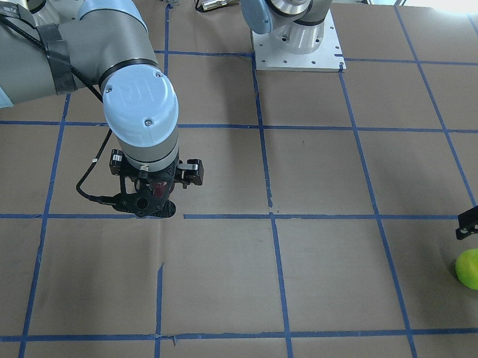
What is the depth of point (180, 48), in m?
1.10
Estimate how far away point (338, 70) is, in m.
1.09
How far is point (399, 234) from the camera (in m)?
0.86
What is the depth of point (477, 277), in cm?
76.1
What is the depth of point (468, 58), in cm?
114.2
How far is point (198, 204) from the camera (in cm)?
86.7
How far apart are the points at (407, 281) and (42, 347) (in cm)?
72.6
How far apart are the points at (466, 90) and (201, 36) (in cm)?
74.5
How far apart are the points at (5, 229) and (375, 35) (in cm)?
111.3
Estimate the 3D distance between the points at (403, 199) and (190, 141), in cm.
50.9
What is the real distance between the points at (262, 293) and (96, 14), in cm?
59.9
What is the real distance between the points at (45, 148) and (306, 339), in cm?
69.6
